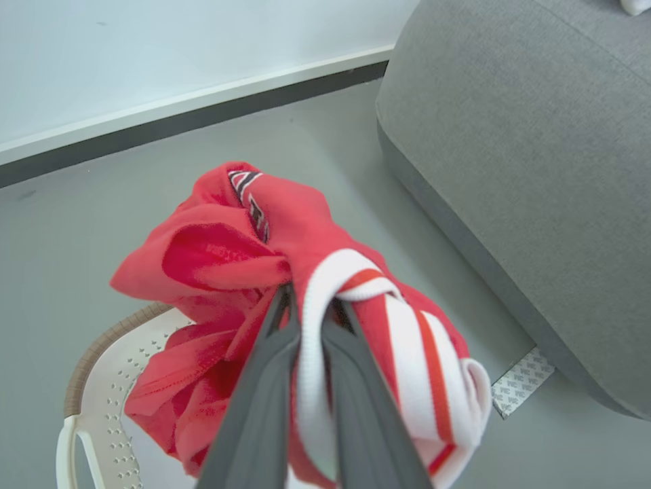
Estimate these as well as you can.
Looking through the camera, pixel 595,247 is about 32.9 centimeters away.
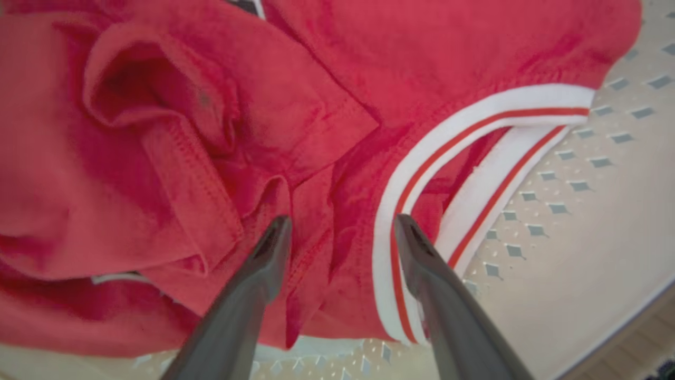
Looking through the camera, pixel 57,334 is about 9.5 centimeters away.
